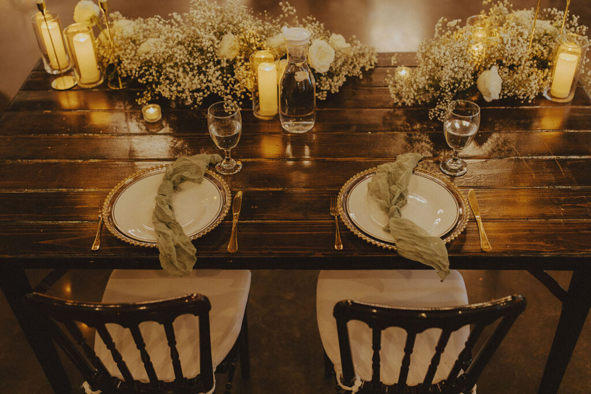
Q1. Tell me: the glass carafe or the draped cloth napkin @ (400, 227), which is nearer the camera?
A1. It's the draped cloth napkin.

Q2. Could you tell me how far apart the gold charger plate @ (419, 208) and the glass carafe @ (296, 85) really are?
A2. Close to 0.49 m.

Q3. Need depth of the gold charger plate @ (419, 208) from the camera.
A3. It's roughly 1.86 m from the lens.

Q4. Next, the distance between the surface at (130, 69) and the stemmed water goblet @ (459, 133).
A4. Estimated: 1.05 m.

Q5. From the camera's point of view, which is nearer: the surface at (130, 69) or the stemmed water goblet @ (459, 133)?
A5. That would be the stemmed water goblet @ (459, 133).

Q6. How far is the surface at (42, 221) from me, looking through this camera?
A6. 1.88 m, roughly.

